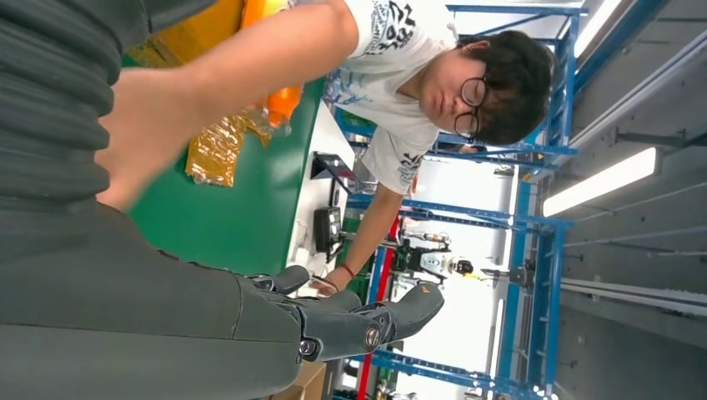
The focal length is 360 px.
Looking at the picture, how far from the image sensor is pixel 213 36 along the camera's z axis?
465 millimetres

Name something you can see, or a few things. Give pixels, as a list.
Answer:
- ceiling light strip [605, 179]

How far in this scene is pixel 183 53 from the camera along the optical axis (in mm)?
414

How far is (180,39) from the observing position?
1.330 ft

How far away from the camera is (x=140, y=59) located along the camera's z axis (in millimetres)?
366
